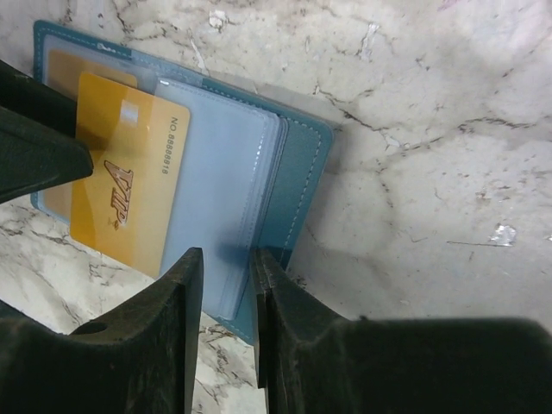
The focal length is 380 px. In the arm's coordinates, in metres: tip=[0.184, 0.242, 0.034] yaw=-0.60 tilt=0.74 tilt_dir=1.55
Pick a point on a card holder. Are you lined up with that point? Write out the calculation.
Card holder: pixel (303, 172)
Where the gripper would land if lowered vertically: (237, 247)
Error right in the image ~ 0.026 m
Error up in the image ~ 0.033 m
Image right, in the arm's axes = (cos(yaw), sin(yaw)) = (cos(-0.60), sin(-0.60)) = (0.825, -0.565)
Image up, in the arm's axes = (-sin(yaw), cos(yaw)) = (0.565, 0.825)
Move = error right * image right + error up * image up = 0.026 * (0.825, -0.565) + 0.033 * (0.565, 0.825) = (0.040, 0.013) m
Target = tip + move = (0.184, 0.242) + (0.040, 0.013) = (0.224, 0.255) m
Length of the move = sqrt(0.040**2 + 0.013**2) = 0.042 m
Lined up (within 0.02 m)? 0.042 >= 0.02, so no
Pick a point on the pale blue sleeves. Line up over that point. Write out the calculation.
Pale blue sleeves: pixel (221, 190)
Where the gripper would land if lowered vertically: (237, 247)
Error right in the image ~ -0.007 m
Error up in the image ~ 0.024 m
Image right, in the arm's axes = (cos(yaw), sin(yaw)) = (cos(-0.60), sin(-0.60)) = (0.825, -0.565)
Image up, in the arm's axes = (-sin(yaw), cos(yaw)) = (0.565, 0.825)
Move = error right * image right + error up * image up = -0.007 * (0.825, -0.565) + 0.024 * (0.565, 0.825) = (0.008, 0.024) m
Target = tip + move = (0.184, 0.242) + (0.008, 0.024) = (0.192, 0.266) m
Length of the move = sqrt(0.008**2 + 0.024**2) = 0.025 m
Already lined up (within 0.02 m)? 0.025 >= 0.02, so no
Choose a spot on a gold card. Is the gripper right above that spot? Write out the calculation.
Gold card: pixel (126, 181)
Where the gripper would land if lowered vertically: (237, 247)
Error right in the image ~ -0.054 m
Error up in the image ~ 0.025 m
Image right, in the arm's axes = (cos(yaw), sin(yaw)) = (cos(-0.60), sin(-0.60)) = (0.825, -0.565)
Image up, in the arm's axes = (-sin(yaw), cos(yaw)) = (0.565, 0.825)
Move = error right * image right + error up * image up = -0.054 * (0.825, -0.565) + 0.025 * (0.565, 0.825) = (-0.030, 0.051) m
Target = tip + move = (0.184, 0.242) + (-0.030, 0.051) = (0.154, 0.293) m
Length of the move = sqrt((-0.030)**2 + 0.051**2) = 0.059 m
Lined up (within 0.02 m)? 0.059 >= 0.02, so no
